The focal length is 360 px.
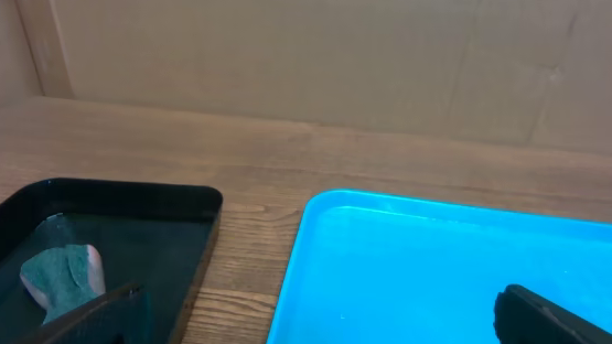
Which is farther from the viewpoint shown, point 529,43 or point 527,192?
point 529,43

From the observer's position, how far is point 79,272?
10.72 inches

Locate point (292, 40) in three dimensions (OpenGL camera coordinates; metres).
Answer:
(-0.020, 0.208, -0.567)

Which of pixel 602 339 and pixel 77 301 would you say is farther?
pixel 77 301

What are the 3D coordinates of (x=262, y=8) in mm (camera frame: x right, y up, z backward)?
(-65, 250, -550)

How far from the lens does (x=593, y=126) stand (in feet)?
1.852

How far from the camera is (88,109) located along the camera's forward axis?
0.612 m

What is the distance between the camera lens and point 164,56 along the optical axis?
0.606 metres

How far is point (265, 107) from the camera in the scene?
2.055ft

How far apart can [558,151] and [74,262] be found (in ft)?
2.212

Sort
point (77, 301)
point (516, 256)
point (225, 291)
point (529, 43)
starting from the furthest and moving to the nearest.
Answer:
point (529, 43)
point (516, 256)
point (225, 291)
point (77, 301)

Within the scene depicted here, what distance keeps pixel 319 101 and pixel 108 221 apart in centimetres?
36.8

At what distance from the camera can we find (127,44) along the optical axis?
60.5cm

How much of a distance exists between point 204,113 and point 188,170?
8.17 inches

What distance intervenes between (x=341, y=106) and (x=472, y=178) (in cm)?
24.2

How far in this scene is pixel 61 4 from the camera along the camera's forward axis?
589 mm

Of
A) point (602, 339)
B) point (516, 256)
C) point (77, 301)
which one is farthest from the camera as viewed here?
point (516, 256)

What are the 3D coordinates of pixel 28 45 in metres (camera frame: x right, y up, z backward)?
(-0.478, 0.218, -0.637)

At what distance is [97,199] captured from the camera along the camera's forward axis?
1.196 ft

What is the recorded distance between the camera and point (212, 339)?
262 millimetres

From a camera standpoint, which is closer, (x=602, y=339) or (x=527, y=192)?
(x=602, y=339)

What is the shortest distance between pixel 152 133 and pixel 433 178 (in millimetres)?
413

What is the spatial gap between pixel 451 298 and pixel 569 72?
17.80 inches
